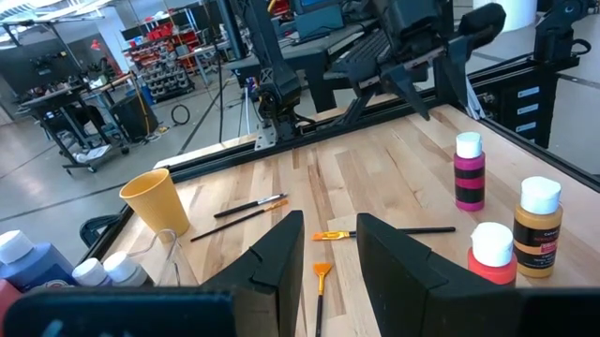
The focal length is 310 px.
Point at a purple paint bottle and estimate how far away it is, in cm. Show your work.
Location: (470, 155)
Opposite edges: (469, 132), (469, 211)
Size in the image = 211 - 132 = 79 px
Real size ≈ 10.6 cm
Depth = focal length * real size / size in the image = 310 * 10.6 / 79 = 41.6 cm
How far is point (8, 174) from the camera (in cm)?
383.4
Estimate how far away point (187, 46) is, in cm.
477.0
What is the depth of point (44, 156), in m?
4.033
